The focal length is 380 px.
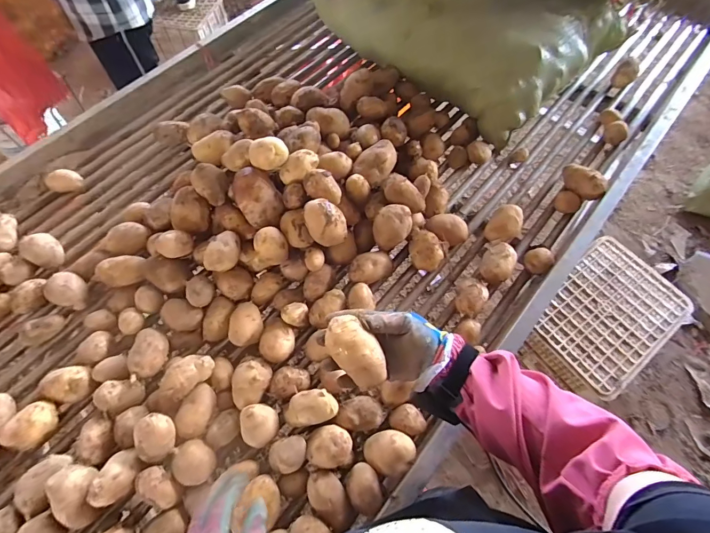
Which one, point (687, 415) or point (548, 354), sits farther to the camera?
point (687, 415)

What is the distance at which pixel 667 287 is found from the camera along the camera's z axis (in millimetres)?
1367

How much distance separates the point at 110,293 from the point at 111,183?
0.294 m

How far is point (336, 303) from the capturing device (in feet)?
2.173

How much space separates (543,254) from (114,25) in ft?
4.555

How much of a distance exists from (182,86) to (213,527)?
92.9 cm

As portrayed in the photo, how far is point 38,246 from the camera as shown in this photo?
727 mm

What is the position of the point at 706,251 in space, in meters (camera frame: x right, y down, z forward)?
(1.713, -0.078, 1.834)

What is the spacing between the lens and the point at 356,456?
59.3 cm

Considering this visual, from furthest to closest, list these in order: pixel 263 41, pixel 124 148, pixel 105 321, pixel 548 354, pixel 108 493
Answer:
pixel 548 354 > pixel 263 41 > pixel 124 148 > pixel 105 321 > pixel 108 493

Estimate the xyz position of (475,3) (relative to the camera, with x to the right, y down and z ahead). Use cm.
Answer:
(26.4, -57.7, 79.6)

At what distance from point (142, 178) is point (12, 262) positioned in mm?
286

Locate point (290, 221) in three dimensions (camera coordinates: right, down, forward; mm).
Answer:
(-111, -81, 668)

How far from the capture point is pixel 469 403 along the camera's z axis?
456 mm

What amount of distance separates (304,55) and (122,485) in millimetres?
1015

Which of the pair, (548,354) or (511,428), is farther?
(548,354)

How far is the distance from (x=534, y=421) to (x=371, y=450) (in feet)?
0.793

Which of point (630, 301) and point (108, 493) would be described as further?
point (630, 301)

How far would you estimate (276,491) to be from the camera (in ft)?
1.834

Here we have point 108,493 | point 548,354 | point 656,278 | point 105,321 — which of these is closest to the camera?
point 108,493

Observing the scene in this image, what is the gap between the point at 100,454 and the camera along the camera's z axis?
1.947 feet

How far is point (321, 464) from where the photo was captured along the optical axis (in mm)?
560

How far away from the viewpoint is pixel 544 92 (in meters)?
0.808
